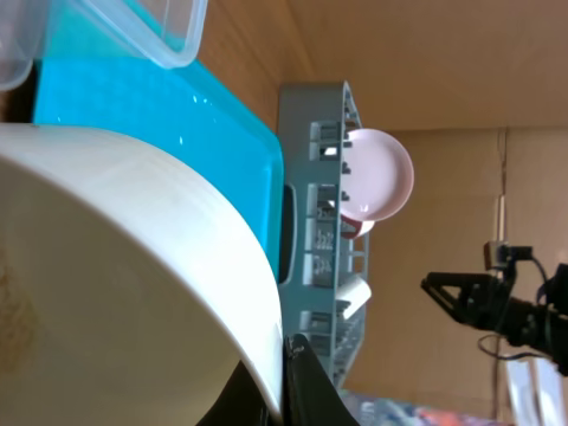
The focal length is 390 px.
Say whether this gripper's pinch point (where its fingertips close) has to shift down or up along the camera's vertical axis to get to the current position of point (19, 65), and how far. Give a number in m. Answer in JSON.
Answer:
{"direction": "up", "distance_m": 0.107}

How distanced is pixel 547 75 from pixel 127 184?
0.968 m

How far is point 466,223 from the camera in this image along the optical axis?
1065 millimetres

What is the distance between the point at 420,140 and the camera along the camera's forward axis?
1123mm

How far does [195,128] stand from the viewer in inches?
14.17

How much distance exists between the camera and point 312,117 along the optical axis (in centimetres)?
59.3

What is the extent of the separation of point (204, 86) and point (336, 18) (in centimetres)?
41.8

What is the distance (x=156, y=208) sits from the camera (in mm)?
71

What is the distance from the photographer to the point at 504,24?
0.653 metres

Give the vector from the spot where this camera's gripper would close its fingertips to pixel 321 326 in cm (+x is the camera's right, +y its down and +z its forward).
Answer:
(5.5, 12.9, 46.0)

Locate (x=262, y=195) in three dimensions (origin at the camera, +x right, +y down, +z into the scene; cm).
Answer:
(-3.1, -2.4, 53.3)

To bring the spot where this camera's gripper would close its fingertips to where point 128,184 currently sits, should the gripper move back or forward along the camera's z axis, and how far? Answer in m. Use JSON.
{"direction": "back", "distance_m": 0.024}

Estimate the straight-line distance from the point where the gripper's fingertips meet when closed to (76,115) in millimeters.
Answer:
202

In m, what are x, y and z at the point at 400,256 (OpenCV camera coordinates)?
(0.332, 0.124, 1.101)

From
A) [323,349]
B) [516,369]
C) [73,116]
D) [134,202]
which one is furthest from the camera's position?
[516,369]

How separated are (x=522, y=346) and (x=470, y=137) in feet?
2.378

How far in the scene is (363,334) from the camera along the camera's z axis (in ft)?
3.329

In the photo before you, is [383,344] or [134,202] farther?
[383,344]

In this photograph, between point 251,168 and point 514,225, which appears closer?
point 251,168

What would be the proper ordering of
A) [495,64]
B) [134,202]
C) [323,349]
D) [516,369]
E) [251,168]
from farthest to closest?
[516,369]
[495,64]
[323,349]
[251,168]
[134,202]

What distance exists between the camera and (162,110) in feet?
1.012

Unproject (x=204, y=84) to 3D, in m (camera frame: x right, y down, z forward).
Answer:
(-0.075, -0.120, 0.360)

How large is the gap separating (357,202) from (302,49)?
0.314m

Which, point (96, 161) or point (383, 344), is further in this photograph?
point (383, 344)

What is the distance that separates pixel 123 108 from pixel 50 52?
0.067m

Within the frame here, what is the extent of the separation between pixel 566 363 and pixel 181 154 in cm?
53.4

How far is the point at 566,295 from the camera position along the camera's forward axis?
50.0cm
